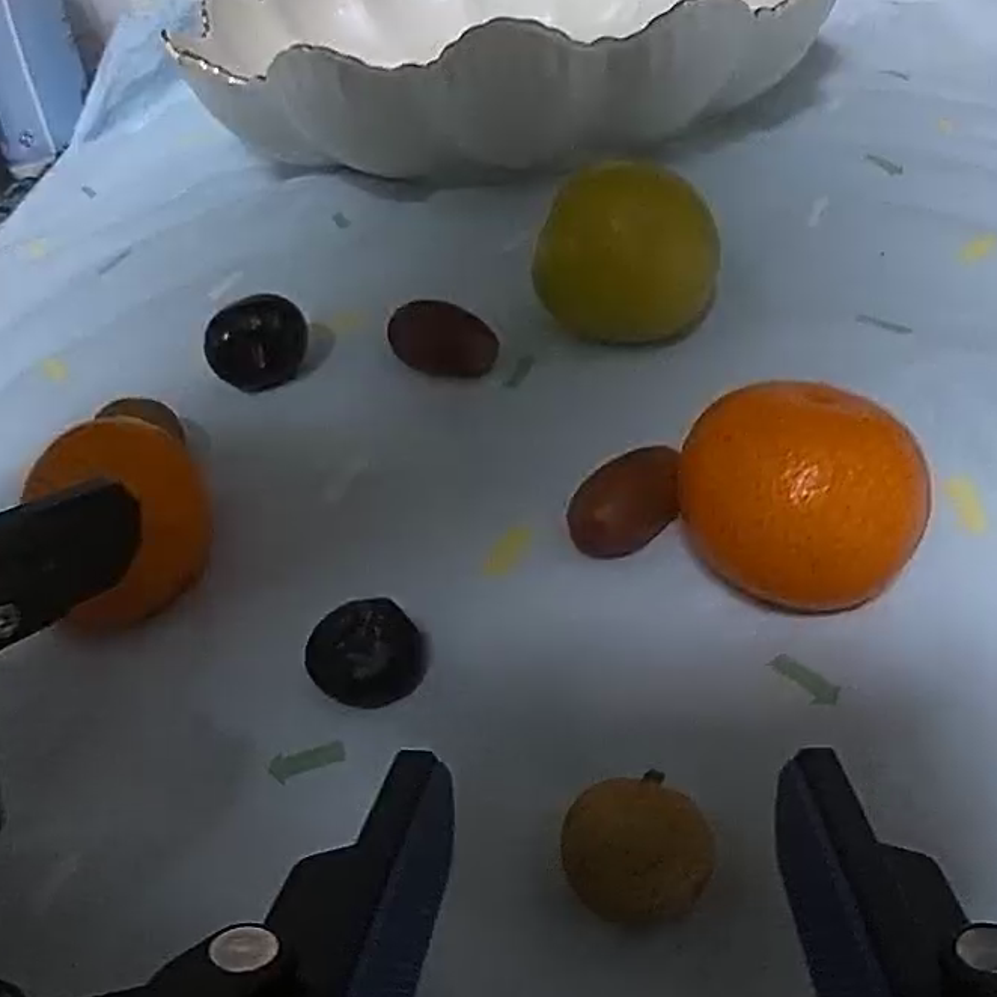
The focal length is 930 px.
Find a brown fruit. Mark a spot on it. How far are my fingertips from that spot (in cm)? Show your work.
Where the fingertips would meet: pixel (621, 776), depth ≈ 12.9 cm
Brown fruit: pixel (636, 853), depth ≈ 12.5 cm
Forward = object depth - fingertip depth = 12.5 - 12.9 = -0.4 cm
Right of the fingertips ≈ 0.2 cm
Down from the fingertips ≈ 1.0 cm
Distance = √(forward² + right² + down²) = √((-0.4)² + 0.2² + 1.0²) = 1.1 cm
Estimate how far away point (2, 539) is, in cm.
11.0
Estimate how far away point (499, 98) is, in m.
0.26
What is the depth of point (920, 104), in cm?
35.0
